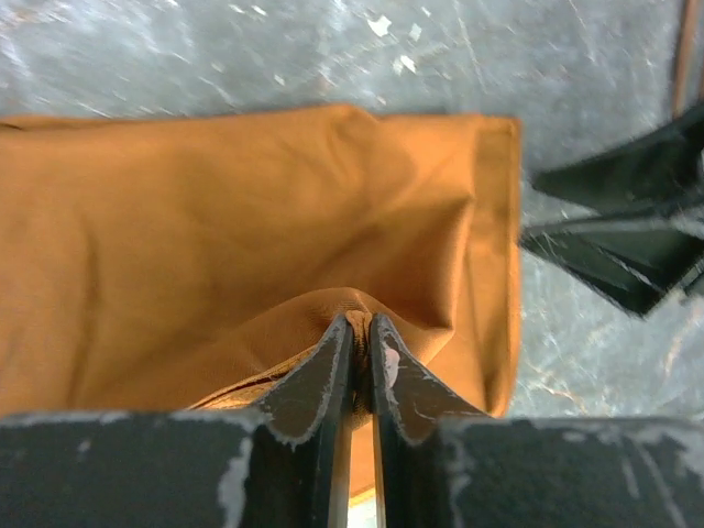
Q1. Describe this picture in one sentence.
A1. A dark, worn gripper is pinching a piece of orange-brown cloth that lies on a scuffed grey surface, with another dark pointed object at the right.

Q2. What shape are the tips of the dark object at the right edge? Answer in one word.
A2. Pointed

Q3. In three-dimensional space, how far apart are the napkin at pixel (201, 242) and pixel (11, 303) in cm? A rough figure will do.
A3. around 9 cm

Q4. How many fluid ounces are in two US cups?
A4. There are 16 US fluid ounces in two US cups.

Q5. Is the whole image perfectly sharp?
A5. No, it looks somewhat soft and blurry, especially toward the edges.

